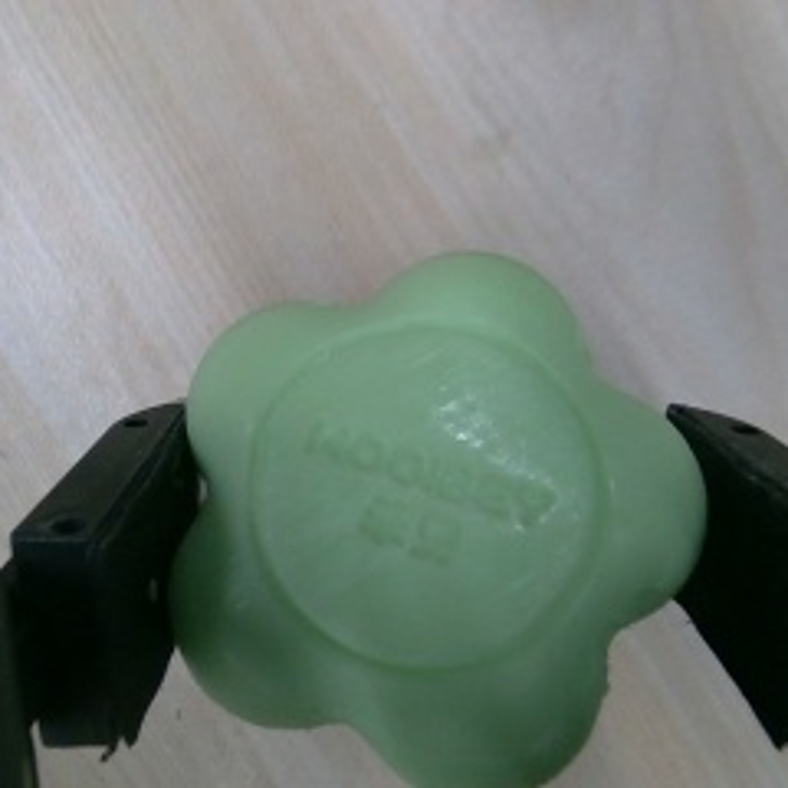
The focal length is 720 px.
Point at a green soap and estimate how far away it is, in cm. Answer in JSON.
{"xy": [451, 520], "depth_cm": 6.3}
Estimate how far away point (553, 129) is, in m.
0.144
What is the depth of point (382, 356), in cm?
6.9
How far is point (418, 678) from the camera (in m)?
0.063
